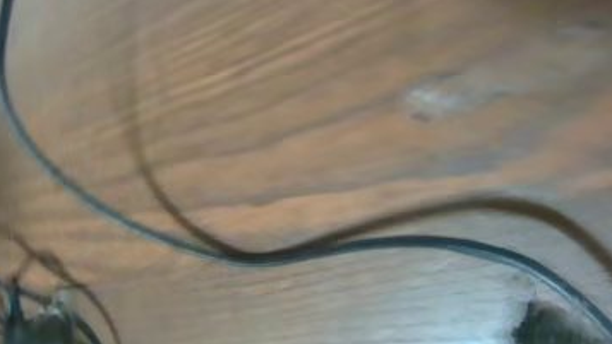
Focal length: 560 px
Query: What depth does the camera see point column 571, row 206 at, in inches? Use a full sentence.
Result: Measured from the camera, point column 571, row 206 is 7.6 inches away.
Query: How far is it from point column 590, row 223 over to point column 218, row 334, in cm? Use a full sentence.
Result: The Euclidean distance from point column 590, row 223 to point column 218, row 334 measures 17.5 centimetres.
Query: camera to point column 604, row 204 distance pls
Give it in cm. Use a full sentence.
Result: Point column 604, row 204 is at a depth of 18.7 centimetres.
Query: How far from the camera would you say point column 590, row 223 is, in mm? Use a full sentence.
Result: Point column 590, row 223 has a depth from the camera of 189 millimetres.
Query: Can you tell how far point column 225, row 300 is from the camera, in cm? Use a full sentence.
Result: The range from the camera to point column 225, row 300 is 27.3 centimetres.
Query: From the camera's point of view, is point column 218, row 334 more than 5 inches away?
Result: Yes.
